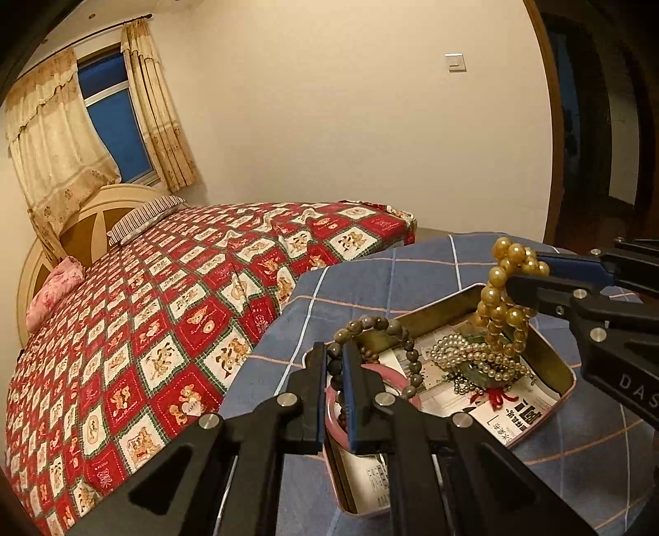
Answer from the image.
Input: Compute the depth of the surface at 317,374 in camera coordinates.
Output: I'd say 10 centimetres.
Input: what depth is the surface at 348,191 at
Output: 159 centimetres.
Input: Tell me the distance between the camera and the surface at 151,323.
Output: 38 centimetres.
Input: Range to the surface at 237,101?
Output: 156 centimetres, roughly.
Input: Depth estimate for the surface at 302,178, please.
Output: Estimated at 174 centimetres.
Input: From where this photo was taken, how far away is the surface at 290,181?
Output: Approximately 183 centimetres.
